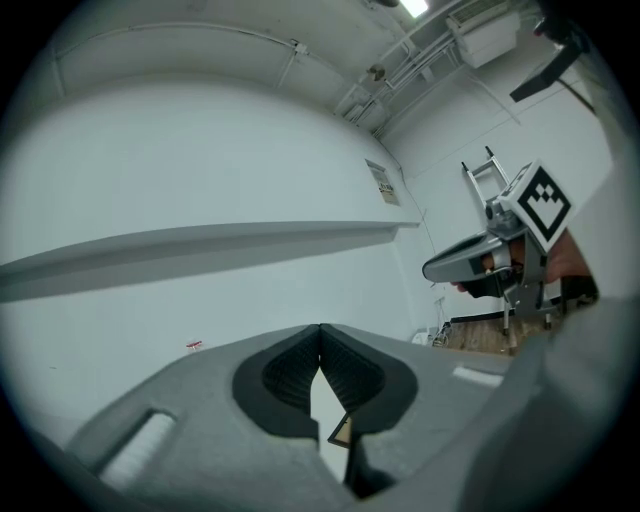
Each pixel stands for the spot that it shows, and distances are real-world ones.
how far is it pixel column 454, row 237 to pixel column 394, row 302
I'd say 1241 mm.

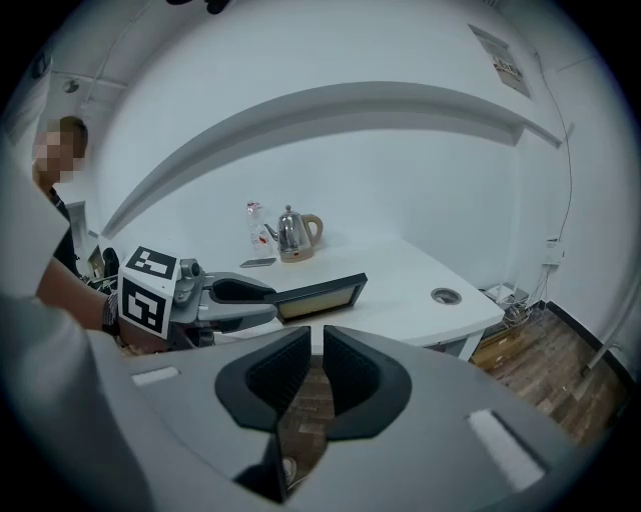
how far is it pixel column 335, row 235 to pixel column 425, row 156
I'd say 605 mm.

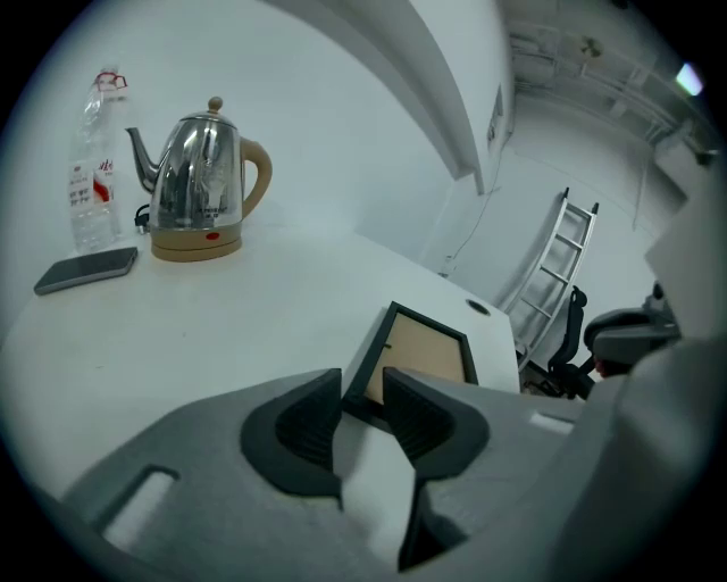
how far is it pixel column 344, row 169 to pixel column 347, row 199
I'd say 101 mm.

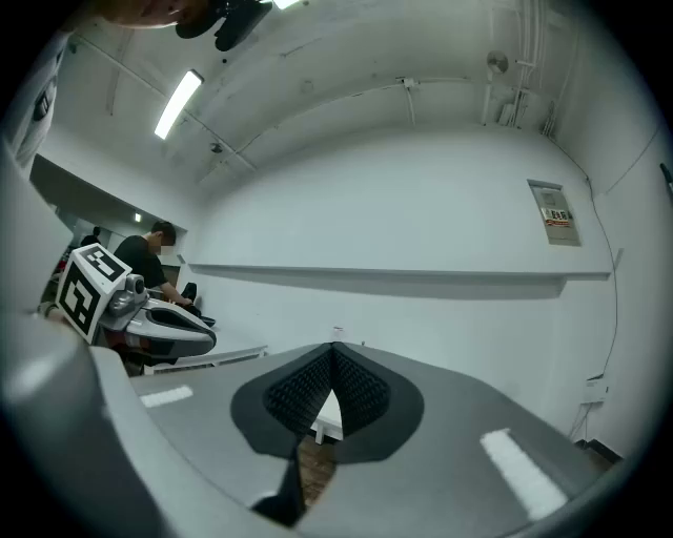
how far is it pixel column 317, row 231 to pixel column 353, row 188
I'd say 462 mm.

